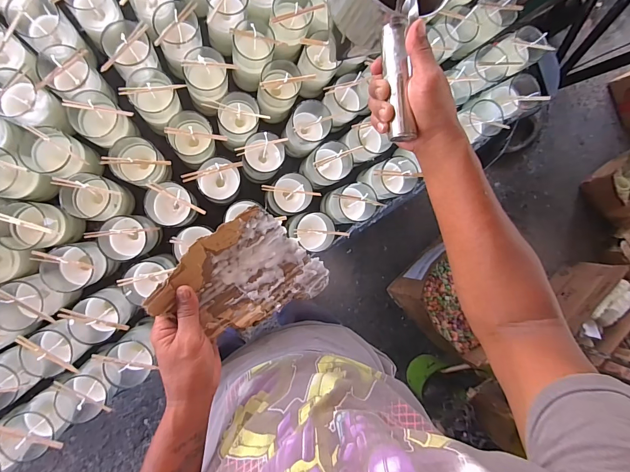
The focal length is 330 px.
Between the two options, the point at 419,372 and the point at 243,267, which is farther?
the point at 419,372

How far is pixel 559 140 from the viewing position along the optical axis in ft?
5.247

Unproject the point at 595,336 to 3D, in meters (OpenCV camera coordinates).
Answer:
(1.089, 0.387, 1.415)

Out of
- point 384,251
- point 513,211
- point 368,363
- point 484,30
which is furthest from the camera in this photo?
point 513,211

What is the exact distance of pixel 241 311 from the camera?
0.388m

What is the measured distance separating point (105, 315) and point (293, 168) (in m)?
0.394

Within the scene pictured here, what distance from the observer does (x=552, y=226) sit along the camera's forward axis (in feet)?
5.212

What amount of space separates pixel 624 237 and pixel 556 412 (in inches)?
71.57

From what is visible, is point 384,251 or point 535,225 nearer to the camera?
point 384,251

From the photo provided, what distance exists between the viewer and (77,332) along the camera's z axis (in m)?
0.462

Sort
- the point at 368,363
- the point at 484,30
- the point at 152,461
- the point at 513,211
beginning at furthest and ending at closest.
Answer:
the point at 513,211, the point at 484,30, the point at 368,363, the point at 152,461

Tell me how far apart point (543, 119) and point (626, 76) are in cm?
40.1

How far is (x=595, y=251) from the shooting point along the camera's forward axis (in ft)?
5.165

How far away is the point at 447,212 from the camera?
37.8cm

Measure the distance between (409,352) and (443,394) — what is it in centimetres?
21.7

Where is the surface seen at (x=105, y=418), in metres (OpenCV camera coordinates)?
(-0.764, 0.658, 1.191)

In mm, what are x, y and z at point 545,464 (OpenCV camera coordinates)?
(154, 153, 247)

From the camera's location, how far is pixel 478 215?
358 millimetres

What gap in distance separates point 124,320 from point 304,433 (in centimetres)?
33.0

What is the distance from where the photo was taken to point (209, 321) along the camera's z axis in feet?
1.234

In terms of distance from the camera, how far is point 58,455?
114.0cm

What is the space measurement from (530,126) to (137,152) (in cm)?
164.8

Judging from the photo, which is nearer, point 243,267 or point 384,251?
point 243,267
